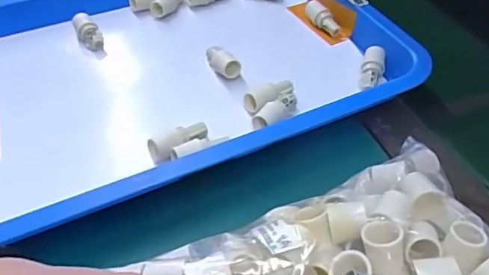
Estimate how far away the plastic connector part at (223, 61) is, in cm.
50.2
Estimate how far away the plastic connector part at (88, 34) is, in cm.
54.8
